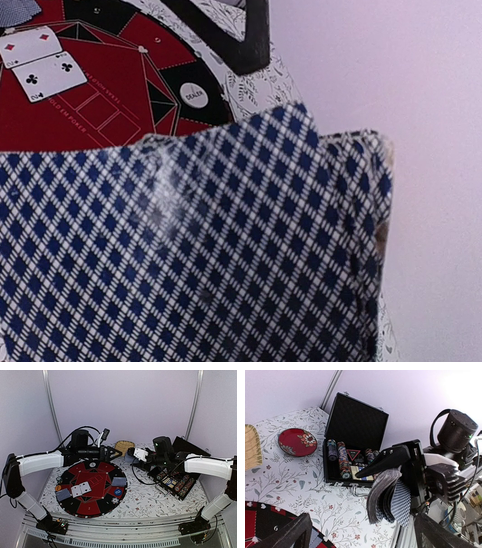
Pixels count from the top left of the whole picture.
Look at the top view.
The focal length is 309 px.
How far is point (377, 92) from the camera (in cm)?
50.2
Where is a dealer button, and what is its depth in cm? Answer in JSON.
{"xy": [195, 96], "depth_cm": 46.2}
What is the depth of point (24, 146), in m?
0.291
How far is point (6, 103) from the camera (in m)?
0.299
